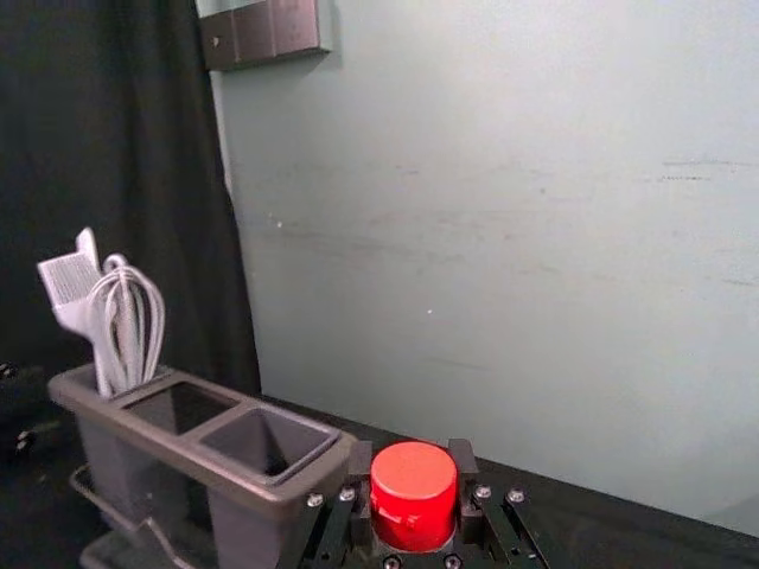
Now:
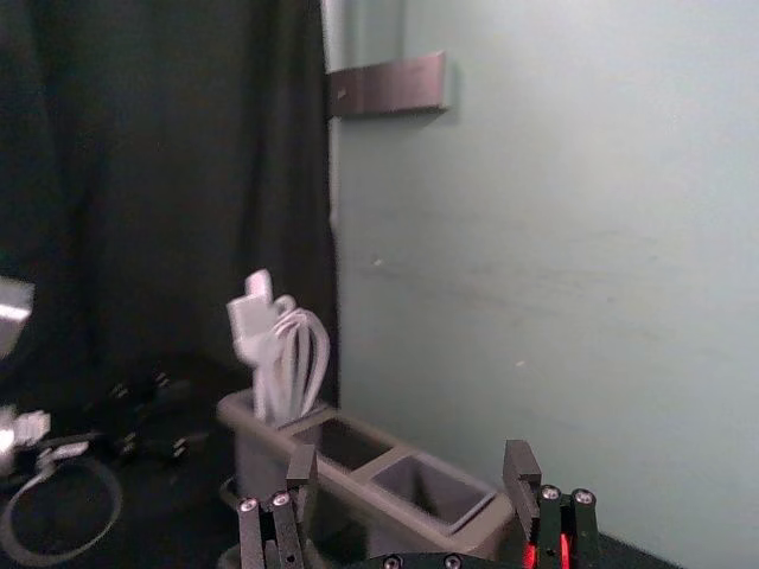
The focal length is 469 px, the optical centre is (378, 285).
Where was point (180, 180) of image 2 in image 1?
[36, 149]
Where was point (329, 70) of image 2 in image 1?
[200, 15]
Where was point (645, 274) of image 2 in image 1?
[537, 207]
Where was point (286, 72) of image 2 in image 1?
[149, 20]
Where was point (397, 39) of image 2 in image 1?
out of view
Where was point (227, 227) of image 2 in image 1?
[103, 198]
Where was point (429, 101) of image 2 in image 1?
[308, 43]
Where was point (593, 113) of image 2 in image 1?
[473, 44]
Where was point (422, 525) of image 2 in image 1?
[245, 481]
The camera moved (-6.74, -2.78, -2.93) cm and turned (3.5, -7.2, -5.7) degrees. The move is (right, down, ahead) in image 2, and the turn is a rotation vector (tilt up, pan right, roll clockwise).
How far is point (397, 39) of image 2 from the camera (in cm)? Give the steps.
Match in image 1: out of view, so can't triangulate
Depth by eye ≈ 84.0 cm
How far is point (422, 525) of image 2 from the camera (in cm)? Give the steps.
Match in image 1: (245, 481)
Lens distortion: small
Without the rotation = (245, 481) rotated by (-3.5, 7.2, 5.7) degrees = (284, 498)
Shift in x = 284 − 422 = -138 px
Pixels from centre = 284 − 378 = -94 px
Depth = (focal length × move right − pixels from centre × move ahead) / shift = (469 × (-6.74) − (-94) × (-2.93)) / (-138) = (-3161.06 − 275.42) / (-138) = -3436.48 / (-138) = 24.9 cm
